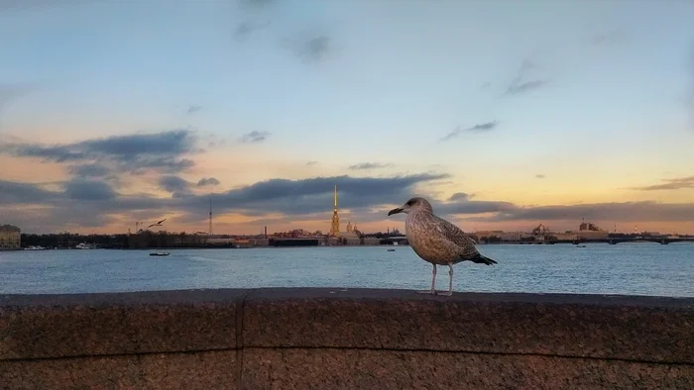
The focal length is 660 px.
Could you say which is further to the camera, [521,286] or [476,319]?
[521,286]

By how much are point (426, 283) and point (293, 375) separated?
138 ft

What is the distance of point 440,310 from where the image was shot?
3.18 metres

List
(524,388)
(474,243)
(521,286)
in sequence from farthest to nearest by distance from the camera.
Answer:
1. (521,286)
2. (474,243)
3. (524,388)

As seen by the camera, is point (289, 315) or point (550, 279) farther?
point (550, 279)

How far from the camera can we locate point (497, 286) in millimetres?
42875

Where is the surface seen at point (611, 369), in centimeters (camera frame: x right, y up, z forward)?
(121, -80, 304)

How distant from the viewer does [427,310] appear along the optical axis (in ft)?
10.4

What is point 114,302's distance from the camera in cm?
324

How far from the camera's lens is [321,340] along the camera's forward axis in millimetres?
3188

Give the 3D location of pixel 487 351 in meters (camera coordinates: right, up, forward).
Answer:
(0.66, -0.74, 3.12)

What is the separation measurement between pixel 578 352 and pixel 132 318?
2.10 metres

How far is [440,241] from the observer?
3.92m

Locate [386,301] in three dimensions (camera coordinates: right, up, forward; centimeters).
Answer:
(19, -52, 325)

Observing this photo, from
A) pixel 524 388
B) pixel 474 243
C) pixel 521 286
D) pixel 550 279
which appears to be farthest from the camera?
pixel 550 279

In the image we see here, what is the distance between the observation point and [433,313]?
318 centimetres

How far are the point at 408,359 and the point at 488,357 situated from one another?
374mm

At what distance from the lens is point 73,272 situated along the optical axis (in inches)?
3041

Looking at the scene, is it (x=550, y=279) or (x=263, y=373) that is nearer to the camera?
(x=263, y=373)

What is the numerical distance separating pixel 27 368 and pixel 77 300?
399 mm

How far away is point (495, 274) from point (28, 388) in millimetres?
58562

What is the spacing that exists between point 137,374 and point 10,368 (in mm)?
586

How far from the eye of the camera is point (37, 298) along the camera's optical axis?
3.49 m
